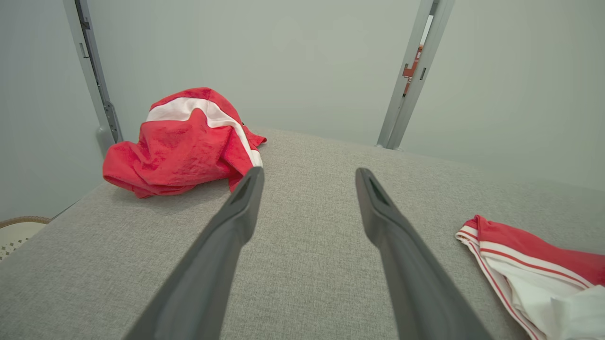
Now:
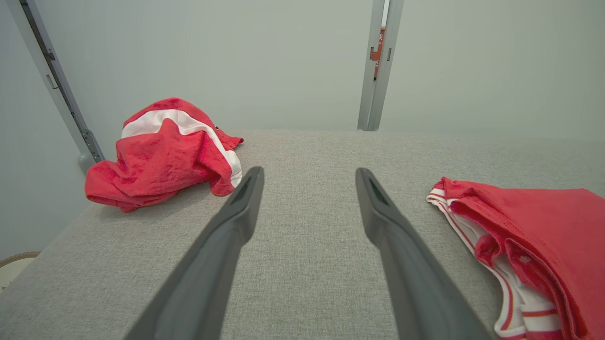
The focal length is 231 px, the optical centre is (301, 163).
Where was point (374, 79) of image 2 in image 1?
[403, 95]
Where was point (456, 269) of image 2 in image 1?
[483, 320]
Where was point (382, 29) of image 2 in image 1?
[419, 47]
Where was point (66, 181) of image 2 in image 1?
[81, 151]
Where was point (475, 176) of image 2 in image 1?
[505, 218]
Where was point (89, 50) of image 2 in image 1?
[123, 24]
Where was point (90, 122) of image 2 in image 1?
[113, 95]
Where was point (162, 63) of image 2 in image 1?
[193, 48]
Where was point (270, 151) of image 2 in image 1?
[293, 156]
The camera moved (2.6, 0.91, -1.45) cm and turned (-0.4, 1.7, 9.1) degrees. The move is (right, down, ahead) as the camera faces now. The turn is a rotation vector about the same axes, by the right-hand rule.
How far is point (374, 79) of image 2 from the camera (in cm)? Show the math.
Same point in image 1: (403, 95)
Lens distortion: small
Corrected for the turn = (403, 95) rotated by (0.4, -1.7, -9.1) degrees = (383, 79)
Parallax in x = 383 − 374 = 9 px, too small to triangulate
Depth ≈ 73.2 cm
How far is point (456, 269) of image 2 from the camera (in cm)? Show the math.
Same point in image 1: (483, 320)
Lens distortion: too large to triangulate
Depth ≈ 21.0 cm
